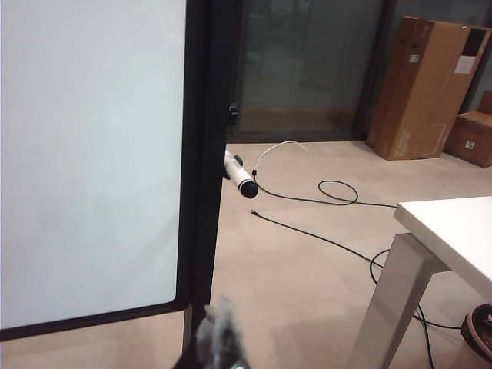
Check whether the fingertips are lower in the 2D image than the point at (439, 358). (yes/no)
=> no
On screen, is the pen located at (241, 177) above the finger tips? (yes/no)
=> yes
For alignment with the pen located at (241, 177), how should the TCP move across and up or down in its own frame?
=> 2 millimeters left / 65 millimeters down
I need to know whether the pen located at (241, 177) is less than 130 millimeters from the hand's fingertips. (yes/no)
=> no
